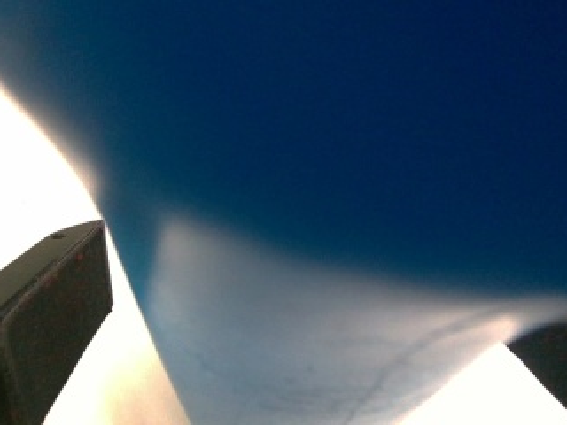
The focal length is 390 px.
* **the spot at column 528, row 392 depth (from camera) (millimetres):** 160
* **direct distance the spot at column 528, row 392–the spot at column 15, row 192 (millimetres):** 252
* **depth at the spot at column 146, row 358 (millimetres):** 151
